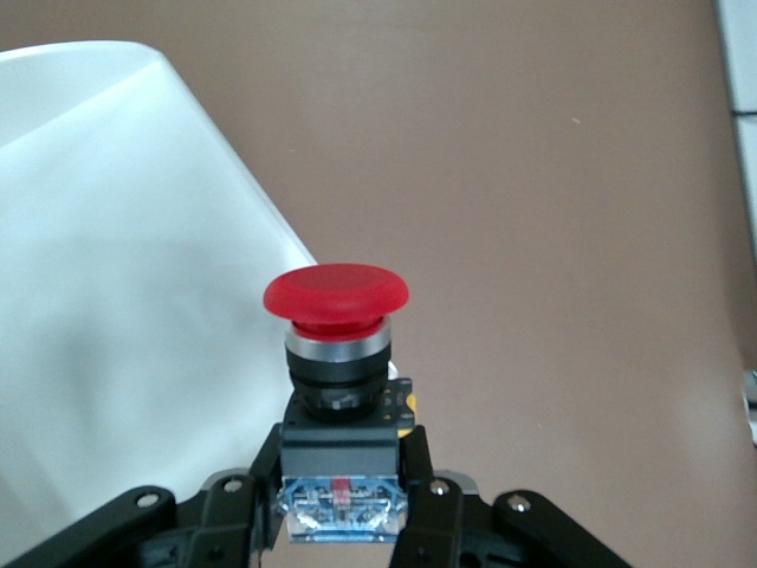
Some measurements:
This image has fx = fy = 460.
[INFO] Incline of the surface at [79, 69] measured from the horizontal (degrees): 89 deg
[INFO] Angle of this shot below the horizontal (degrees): 80 deg
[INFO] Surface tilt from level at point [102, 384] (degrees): 6 deg
